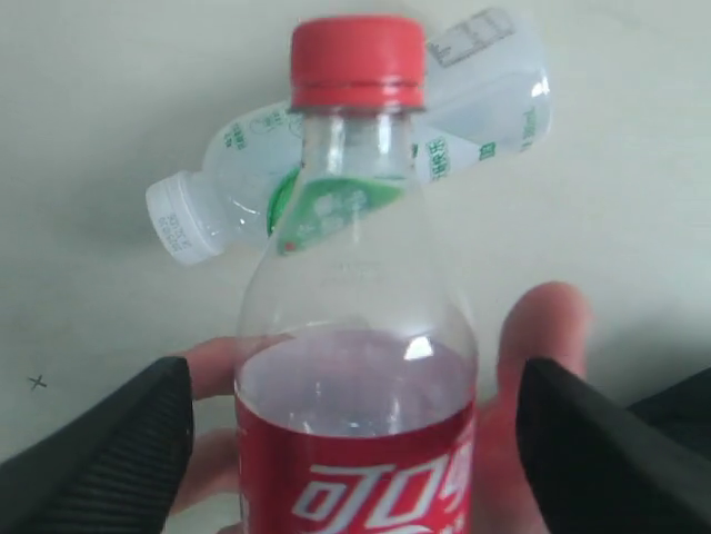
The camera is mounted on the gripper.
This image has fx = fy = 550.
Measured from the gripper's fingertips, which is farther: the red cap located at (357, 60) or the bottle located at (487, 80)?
the bottle
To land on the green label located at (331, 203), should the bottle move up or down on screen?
down
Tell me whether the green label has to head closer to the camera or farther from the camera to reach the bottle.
farther
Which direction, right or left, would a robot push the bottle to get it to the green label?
left
